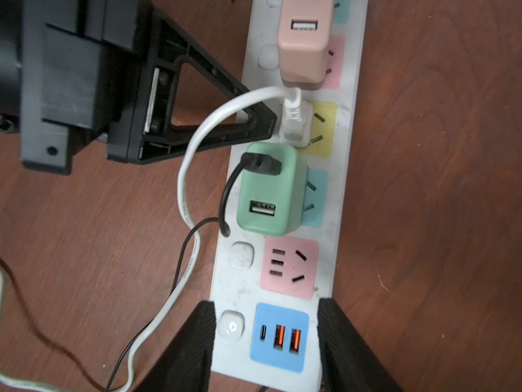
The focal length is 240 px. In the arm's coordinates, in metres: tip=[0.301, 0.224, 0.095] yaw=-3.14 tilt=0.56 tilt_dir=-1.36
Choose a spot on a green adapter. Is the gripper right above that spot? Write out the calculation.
Green adapter: at (271, 195)
Where the gripper would land: (284, 276)
Error right in the image ~ -0.003 m
Error up in the image ~ 0.046 m
Image right, in the arm's axes = (cos(yaw), sin(yaw)) = (cos(-3.14), sin(-3.14)) = (-1.000, -0.002)
Image up, in the arm's axes = (-sin(yaw), cos(yaw)) = (0.002, -1.000)
Move = error right * image right + error up * image up = -0.003 * (-1.000, -0.002) + 0.046 * (0.002, -1.000) = (0.003, -0.046) m
Goal = tip + move = (0.301, 0.224) + (0.003, -0.046) = (0.304, 0.178) m
Length of the move = sqrt(0.003**2 + (-0.046)**2) = 0.046 m
Lined up (within 0.02 m)? 0.046 >= 0.02, so no
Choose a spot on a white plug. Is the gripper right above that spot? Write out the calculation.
White plug: at (297, 109)
Where the gripper would land: (284, 276)
Error right in the image ~ 0.008 m
Error up in the image ~ 0.087 m
Image right, in the arm's axes = (cos(yaw), sin(yaw)) = (cos(-3.14), sin(-3.14)) = (-1.000, -0.002)
Image up, in the arm's axes = (-sin(yaw), cos(yaw)) = (0.002, -1.000)
Move = error right * image right + error up * image up = 0.008 * (-1.000, -0.002) + 0.087 * (0.002, -1.000) = (-0.008, -0.087) m
Goal = tip + move = (0.301, 0.224) + (-0.008, -0.087) = (0.293, 0.137) m
Length of the move = sqrt((-0.008)**2 + (-0.087)**2) = 0.087 m
Lined up (within 0.02 m)? 0.087 >= 0.02, so no
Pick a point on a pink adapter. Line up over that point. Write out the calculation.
Pink adapter: at (306, 13)
Where the gripper would land: (284, 276)
Error right in the image ~ 0.013 m
Error up in the image ~ 0.128 m
Image right, in the arm's axes = (cos(yaw), sin(yaw)) = (cos(-3.14), sin(-3.14)) = (-1.000, -0.002)
Image up, in the arm's axes = (-sin(yaw), cos(yaw)) = (0.002, -1.000)
Move = error right * image right + error up * image up = 0.013 * (-1.000, -0.002) + 0.128 * (0.002, -1.000) = (-0.013, -0.128) m
Goal = tip + move = (0.301, 0.224) + (-0.013, -0.128) = (0.288, 0.096) m
Length of the move = sqrt((-0.013)**2 + (-0.128)**2) = 0.129 m
Lined up before the move (within 0.02 m)? 0.129 >= 0.02, so no
